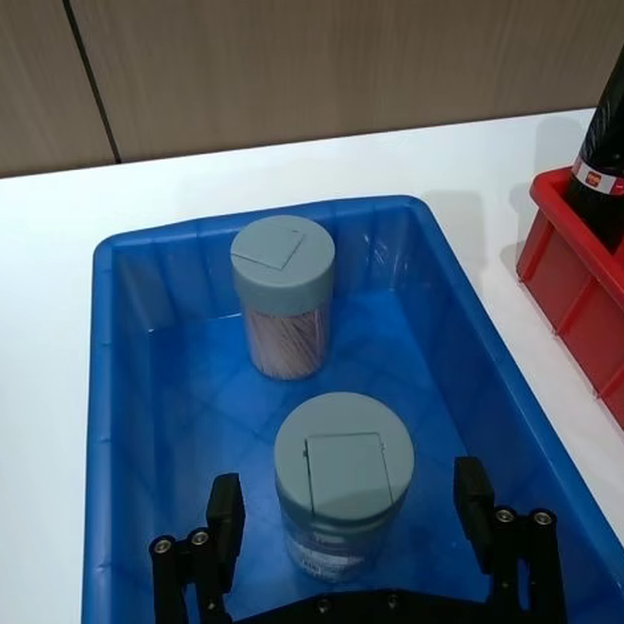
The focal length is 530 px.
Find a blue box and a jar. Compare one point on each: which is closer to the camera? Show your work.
Blue box: pixel (183, 412), depth ≈ 27.4 cm
Jar: pixel (284, 252), depth ≈ 23.8 cm
Compare the depths: 23.8 < 27.4
Answer: jar
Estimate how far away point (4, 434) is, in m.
0.268
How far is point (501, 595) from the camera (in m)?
0.137
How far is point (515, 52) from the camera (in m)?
0.443
